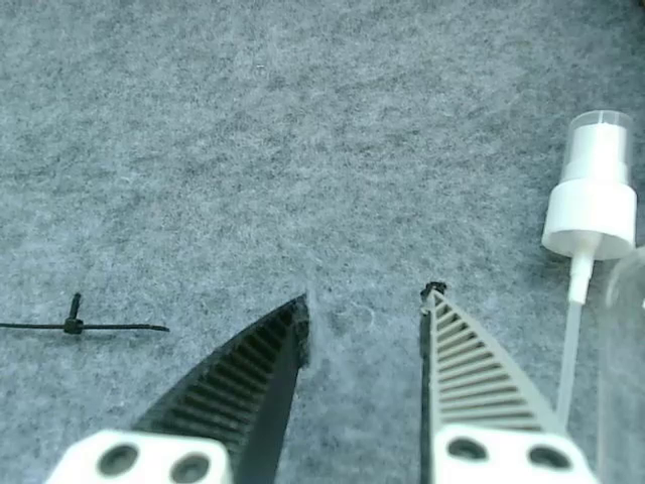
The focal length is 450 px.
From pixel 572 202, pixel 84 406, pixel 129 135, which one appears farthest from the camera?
pixel 129 135

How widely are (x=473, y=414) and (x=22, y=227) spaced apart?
6.76 inches

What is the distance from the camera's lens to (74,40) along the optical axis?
0.199 m

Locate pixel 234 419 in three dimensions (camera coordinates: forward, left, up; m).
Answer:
(0.088, 0.017, -0.034)

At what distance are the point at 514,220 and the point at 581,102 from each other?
1.92 inches

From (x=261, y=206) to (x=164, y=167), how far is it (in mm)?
42

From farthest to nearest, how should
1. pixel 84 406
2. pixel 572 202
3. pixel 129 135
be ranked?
1. pixel 129 135
2. pixel 84 406
3. pixel 572 202

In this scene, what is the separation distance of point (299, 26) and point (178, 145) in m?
0.068

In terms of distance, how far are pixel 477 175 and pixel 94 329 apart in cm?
13.9

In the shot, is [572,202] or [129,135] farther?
[129,135]

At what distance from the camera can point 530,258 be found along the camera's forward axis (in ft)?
0.470

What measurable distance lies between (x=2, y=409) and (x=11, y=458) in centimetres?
1.6

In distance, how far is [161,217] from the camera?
16.7 centimetres

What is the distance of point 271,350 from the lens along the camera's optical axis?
0.110m

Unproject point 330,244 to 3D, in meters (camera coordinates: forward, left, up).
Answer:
(0.154, -0.003, -0.001)

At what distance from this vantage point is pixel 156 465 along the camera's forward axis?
0.237ft

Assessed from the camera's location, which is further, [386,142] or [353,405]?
[386,142]

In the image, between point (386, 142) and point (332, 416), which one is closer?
point (332, 416)

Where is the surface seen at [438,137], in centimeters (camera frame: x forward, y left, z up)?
(15.9, -4.1, 3.6)

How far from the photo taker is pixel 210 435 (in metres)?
0.083

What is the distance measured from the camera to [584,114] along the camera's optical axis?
0.463 ft

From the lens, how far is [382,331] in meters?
0.143

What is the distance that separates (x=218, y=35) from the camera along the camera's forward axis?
188 mm
